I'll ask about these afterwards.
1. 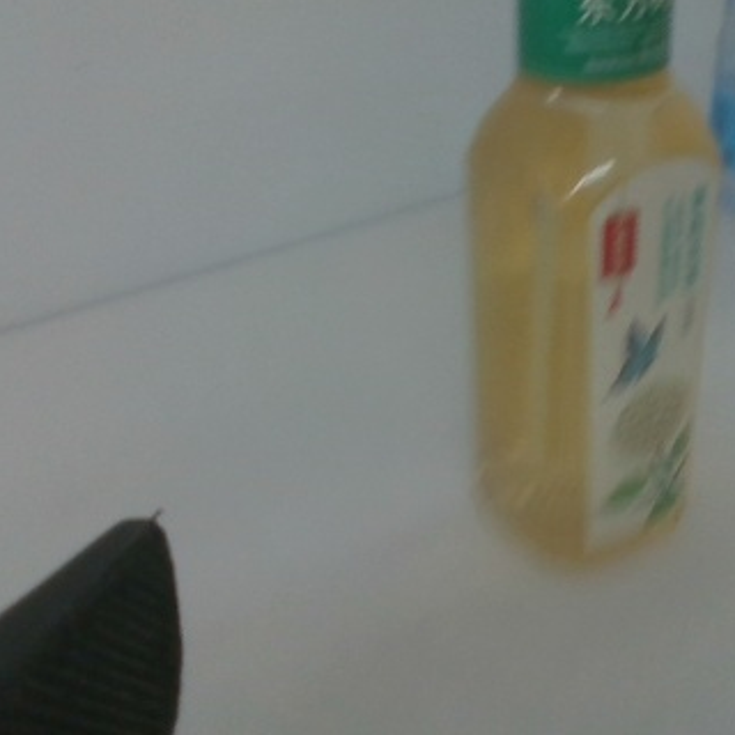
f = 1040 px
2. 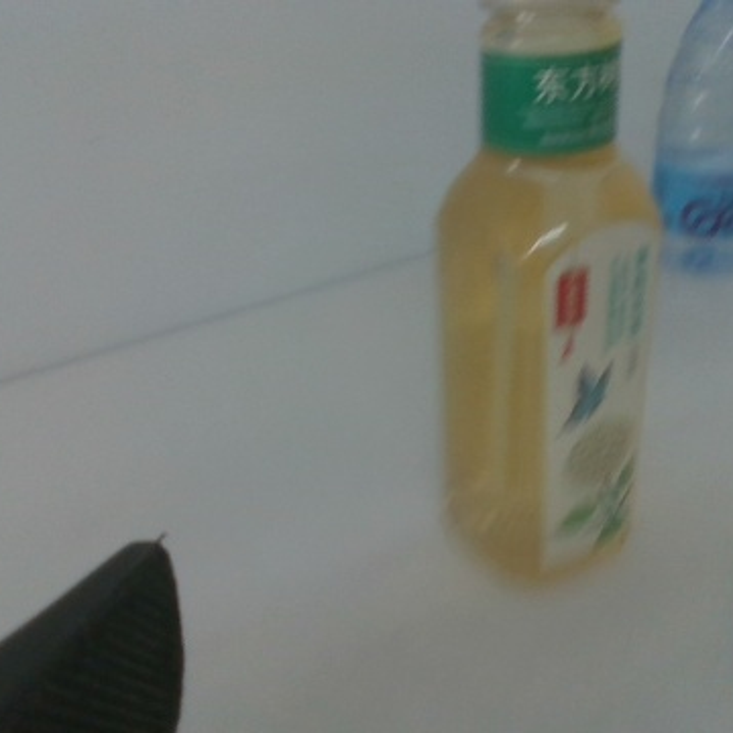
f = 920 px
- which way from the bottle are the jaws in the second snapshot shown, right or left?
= left
